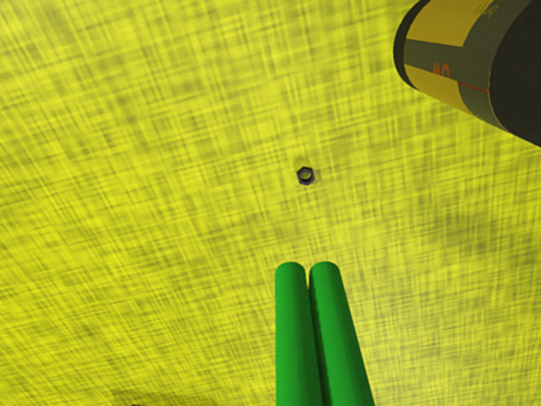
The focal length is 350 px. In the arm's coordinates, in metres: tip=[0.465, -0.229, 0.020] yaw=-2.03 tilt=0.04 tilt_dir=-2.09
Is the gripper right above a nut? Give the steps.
Nut: pixel (307, 180)
Going straight down, the gripper lands at: (286, 170)
Offset right in the picture ≈ 0.013 m
Offset up in the picture ≈ -0.006 m
Picture right, in the arm's axes = (cos(yaw), sin(yaw)) = (cos(-2.03), sin(-2.03)) = (-0.443, -0.896)
Picture up, in the arm's axes = (-sin(yaw), cos(yaw)) = (0.896, -0.443)
Move = offset right × picture right + offset up × picture up = 0.013 × (-0.443, -0.896) + (-0.006) × (0.896, -0.443) = (-0.011, -0.009) m
New position = tip + move = (0.465, -0.229) + (-0.011, -0.009) = (0.454, -0.238) m
Length of the move = √((-0.011)² + (-0.009)²) = 0.014 m
Lined up (within 0.02 m)? 0.014 < 0.02, so yes
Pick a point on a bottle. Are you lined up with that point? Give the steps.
Bottle: pixel (477, 59)
Going straight down, the gripper lands at: (286, 170)
Offset right in the picture ≈ 0.054 m
Offset up in the picture ≈ 0.067 m
Picture right, in the arm's axes = (cos(yaw), sin(yaw)) = (cos(-2.03), sin(-2.03)) = (-0.443, -0.896)
Picture up, in the arm's axes = (-sin(yaw), cos(yaw)) = (0.896, -0.443)
Move = offset right × picture right + offset up × picture up = 0.054 × (-0.443, -0.896) + 0.067 × (0.896, -0.443) = (0.036, -0.078) m
New position = tip + move = (0.465, -0.229) + (0.036, -0.078) = (0.501, -0.307) m
Length of the move = √(0.036² + (-0.078)²) = 0.086 m
Lined up (within 0.02 m)? 0.086 ≥ 0.02, so no
